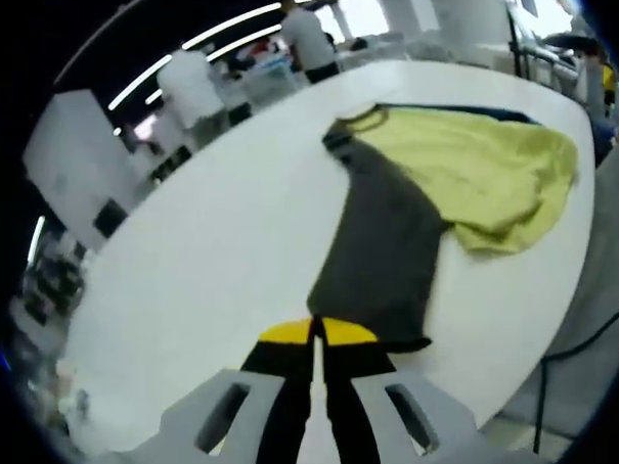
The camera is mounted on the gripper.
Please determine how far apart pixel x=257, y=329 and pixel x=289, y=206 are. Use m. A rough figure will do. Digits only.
0.18
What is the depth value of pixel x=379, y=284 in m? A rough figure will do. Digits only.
0.16
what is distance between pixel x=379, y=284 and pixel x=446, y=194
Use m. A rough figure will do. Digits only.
0.13
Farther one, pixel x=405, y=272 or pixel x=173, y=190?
pixel x=173, y=190
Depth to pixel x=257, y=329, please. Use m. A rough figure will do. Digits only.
0.21
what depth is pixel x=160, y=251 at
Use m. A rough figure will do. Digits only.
0.41
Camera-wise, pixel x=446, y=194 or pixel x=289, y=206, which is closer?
pixel x=446, y=194
